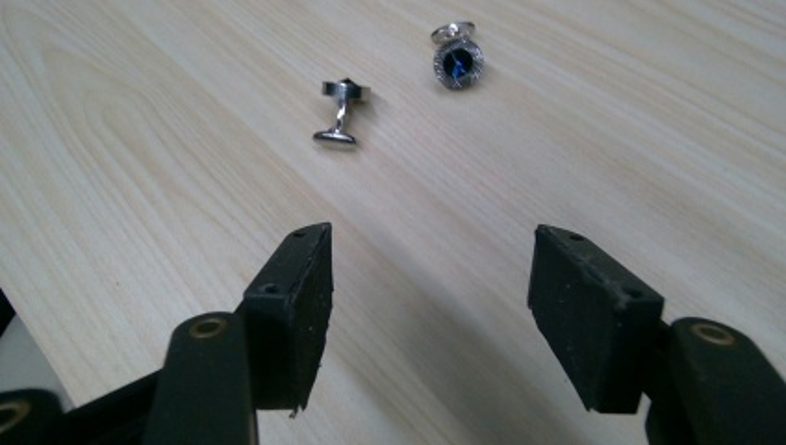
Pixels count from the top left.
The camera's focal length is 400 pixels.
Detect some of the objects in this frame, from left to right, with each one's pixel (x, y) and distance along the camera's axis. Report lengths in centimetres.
1. silver cufflink: [347, 91], 15.0 cm
2. silver cufflink: [458, 62], 15.0 cm

